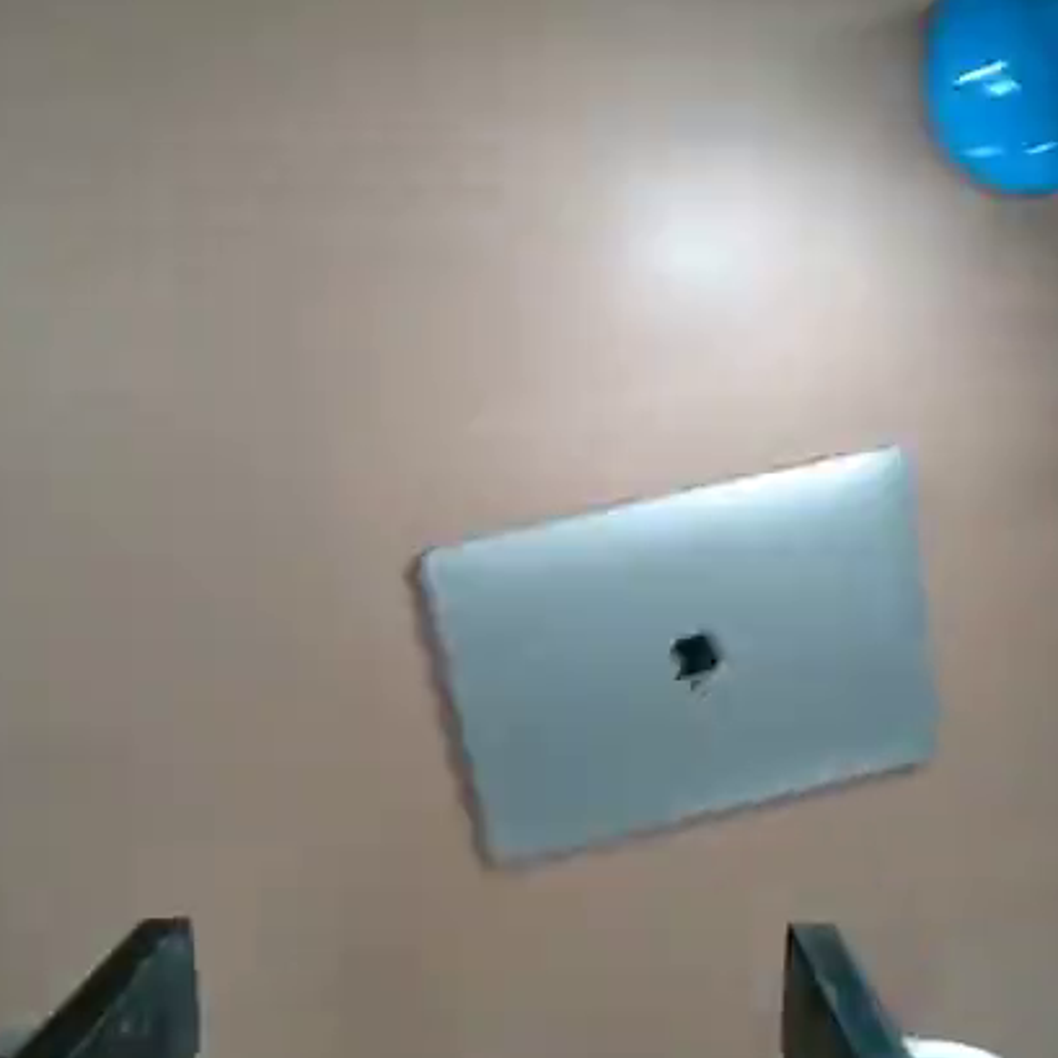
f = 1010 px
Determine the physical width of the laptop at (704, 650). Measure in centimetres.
20.5 centimetres
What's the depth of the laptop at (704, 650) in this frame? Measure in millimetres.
620 millimetres
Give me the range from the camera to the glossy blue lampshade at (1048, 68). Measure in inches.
22.1 inches
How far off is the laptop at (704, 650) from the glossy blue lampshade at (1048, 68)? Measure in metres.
0.384 metres
